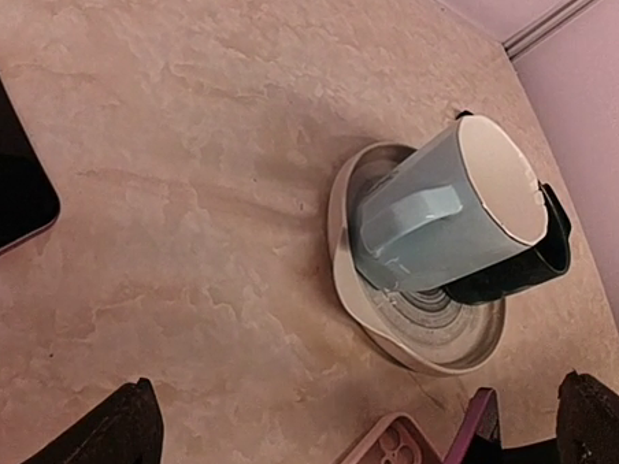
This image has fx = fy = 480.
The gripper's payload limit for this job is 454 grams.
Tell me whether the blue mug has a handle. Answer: Yes, it does.
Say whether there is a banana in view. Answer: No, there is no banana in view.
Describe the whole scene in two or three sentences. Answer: A pale blue mug and a dark cup-like item rest tilted in a shallow, light-coloured dish on a beige, marbled surface. A flat black object with a rounded corner is partly in view at the left edge. Along the bottom are dark gripper fingers, part of a pinkish item with a recessed top, and something with a purple edge.
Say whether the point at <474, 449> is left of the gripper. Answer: no
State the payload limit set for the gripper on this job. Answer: The payload limit is 454 grams.
